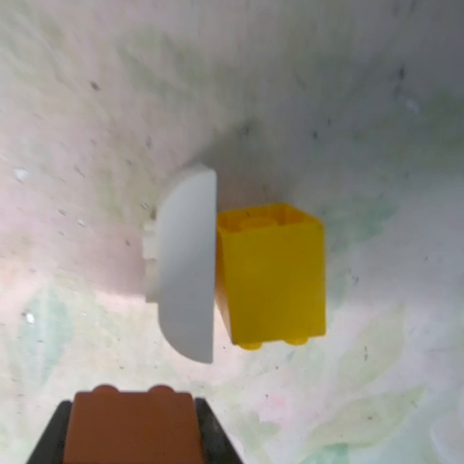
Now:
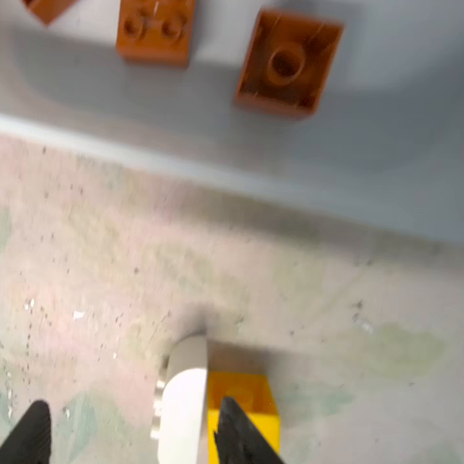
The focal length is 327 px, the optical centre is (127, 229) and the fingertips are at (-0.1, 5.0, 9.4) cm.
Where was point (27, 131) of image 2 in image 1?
out of view
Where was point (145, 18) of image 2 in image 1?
out of view
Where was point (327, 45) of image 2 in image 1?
out of view
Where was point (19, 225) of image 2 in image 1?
out of view
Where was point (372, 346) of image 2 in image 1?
[418, 131]
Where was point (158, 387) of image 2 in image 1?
[146, 245]
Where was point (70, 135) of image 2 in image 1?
out of view
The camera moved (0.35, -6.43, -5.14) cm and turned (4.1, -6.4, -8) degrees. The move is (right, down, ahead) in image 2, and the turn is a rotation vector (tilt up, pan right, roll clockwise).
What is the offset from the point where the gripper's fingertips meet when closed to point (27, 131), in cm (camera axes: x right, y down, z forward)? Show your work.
Match in image 1: out of view, so can't triangulate
Depth by eye: about 11.3 cm
Right of the camera: about -3.5 cm
Down from the camera: about -3.2 cm
From the fingertips = (right, down, depth) - fingertips = (-3.5, -3.2, 11.3) - (-0.1, 5.0, 9.4) = (-3.4, -8.2, 1.9) cm
Is that point where the fingertips would close? no
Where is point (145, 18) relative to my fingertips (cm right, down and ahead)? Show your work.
Match in image 1: out of view, so can't triangulate
Depth by eye: about 14.0 cm
Right of the camera: about 0.8 cm
Down from the camera: about -8.5 cm
From the fingertips = (right, down, depth) - fingertips = (0.8, -8.5, 14.0) - (-0.1, 5.0, 9.4) = (0.9, -13.5, 4.6) cm
Is that point where the fingertips would close? no
